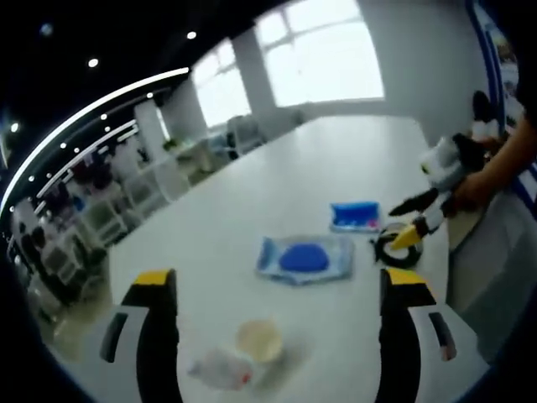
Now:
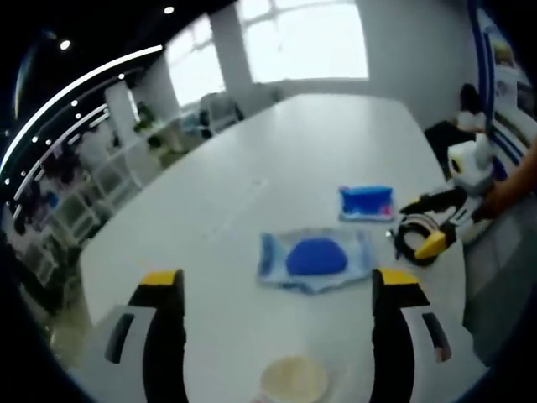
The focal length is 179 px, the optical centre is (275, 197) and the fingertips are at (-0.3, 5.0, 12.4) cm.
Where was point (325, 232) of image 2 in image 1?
[314, 239]
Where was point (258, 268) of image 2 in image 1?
[257, 263]
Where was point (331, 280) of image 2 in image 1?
[312, 275]
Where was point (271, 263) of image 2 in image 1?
[268, 260]
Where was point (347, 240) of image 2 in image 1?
[331, 246]
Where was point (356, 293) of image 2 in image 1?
[332, 287]
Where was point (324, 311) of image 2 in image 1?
[304, 299]
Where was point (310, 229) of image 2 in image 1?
[302, 236]
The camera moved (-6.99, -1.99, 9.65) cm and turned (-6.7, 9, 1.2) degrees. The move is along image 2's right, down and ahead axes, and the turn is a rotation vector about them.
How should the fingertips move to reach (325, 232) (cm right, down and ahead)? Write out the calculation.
Match in image 1: (314, 239)
Lens distortion: small
Without the rotation = (314, 239) rotated by (6.7, -9, -1.2) degrees = (285, 216)
Shift in x = 285 − 325 = -40 px
Pixels from centre = 285 − 275 = 10 px
Depth = (focal length × move right − pixels from centre × move ahead) ÷ shift = (179 × (-6.99) − 10 × 9.65) ÷ (-40) = (-1251.21 − 96.5) ÷ (-40) = -1347.71 ÷ (-40) = 33.7 cm
Right of the camera ≈ 9.7 cm
Down from the camera ≈ 6.9 cm
From the fingertips = (right, down, depth) − fingertips = (9.7, 6.9, 33.7) − (-0.3, 5.0, 12.4) = (10.0, 1.9, 21.3) cm
If I closed now, would that point be between the fingertips? no
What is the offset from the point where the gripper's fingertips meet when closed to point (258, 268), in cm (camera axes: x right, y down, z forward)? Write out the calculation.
Match in image 1: (257, 263)
Lens distortion: small
Without the rotation = (257, 263) rotated by (6.7, -9, -1.2) degrees = (230, 242)
Shift in x = 230 − 258 = -28 px
Pixels from centre = 230 − 275 = -45 px
Depth = (focal length × move right − pixels from centre × move ahead) ÷ shift = (179 × (-6.99) − (-45) × 9.65) ÷ (-28) = (-1251.21 − (-434.25)) ÷ (-28) = -816.96 ÷ (-28) = 29.2 cm
Right of the camera ≈ -2.9 cm
Down from the camera ≈ 12.3 cm
From the fingertips = (right, down, depth) − fingertips = (-2.9, 12.3, 29.2) − (-0.3, 5.0, 12.4) = (-2.6, 7.3, 16.8) cm
If I closed now, would that point be between the fingertips? no
